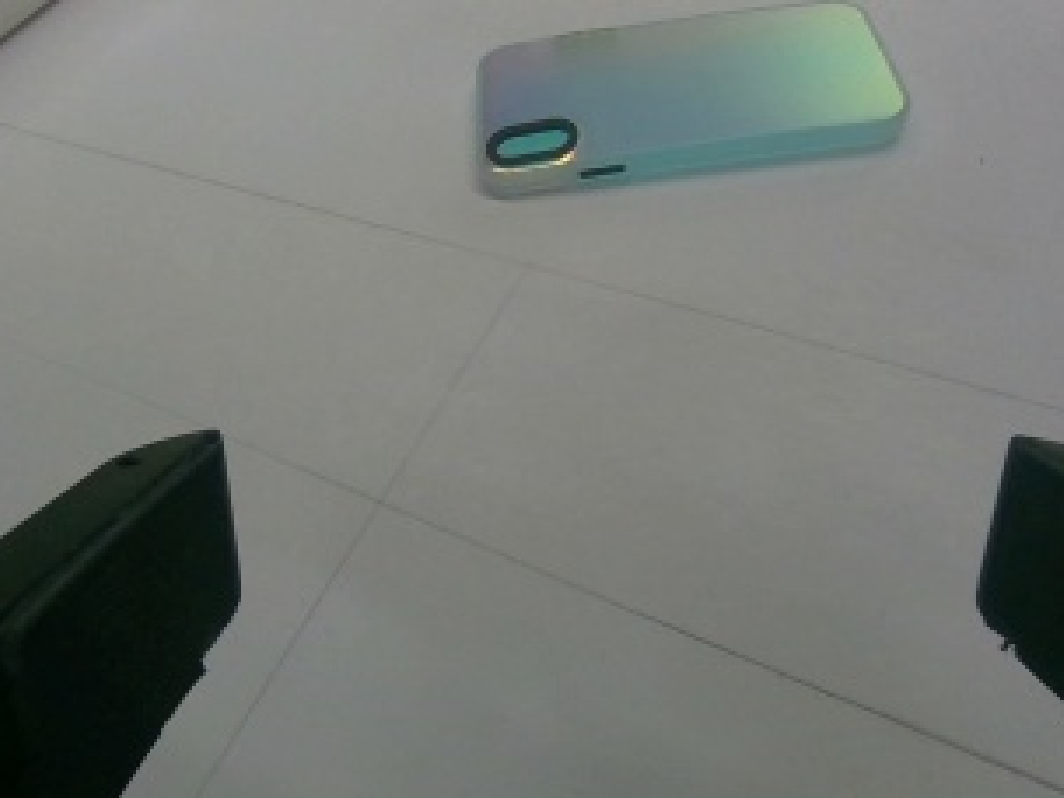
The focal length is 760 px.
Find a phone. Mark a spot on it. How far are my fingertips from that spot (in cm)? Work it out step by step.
Where the fingertips would meet: at (594, 463), depth ≈ 11.2 cm
Phone: at (624, 103), depth ≈ 27.4 cm
Forward = object depth − fingertip depth = 27.4 − 11.2 = 16.2 cm
Right of the fingertips ≈ 2.4 cm
Down from the fingertips ≈ -12.1 cm
Total distance = √(forward² + right² + down²) = √(16.2² + 2.4² + (-12.1)²) = 20.4 cm
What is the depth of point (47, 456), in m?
0.239
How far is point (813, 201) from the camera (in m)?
0.248
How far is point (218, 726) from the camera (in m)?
0.187
